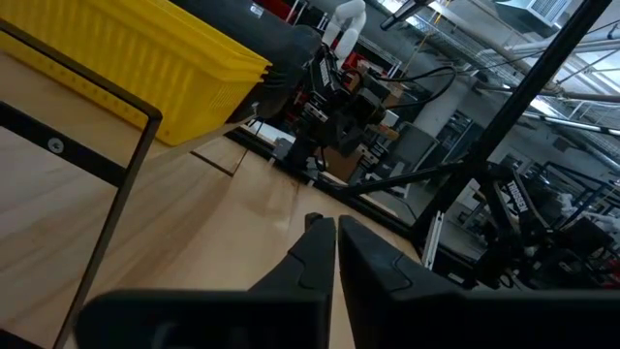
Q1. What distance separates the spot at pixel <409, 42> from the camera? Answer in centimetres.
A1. 504.9 cm

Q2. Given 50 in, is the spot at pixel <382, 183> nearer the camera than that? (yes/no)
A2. yes

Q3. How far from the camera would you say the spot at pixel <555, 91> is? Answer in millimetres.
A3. 4887 mm

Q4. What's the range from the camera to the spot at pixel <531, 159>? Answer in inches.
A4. 201.6 in

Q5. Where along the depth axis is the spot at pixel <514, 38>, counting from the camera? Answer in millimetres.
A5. 4640 mm

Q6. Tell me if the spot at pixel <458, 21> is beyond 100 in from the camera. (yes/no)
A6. yes

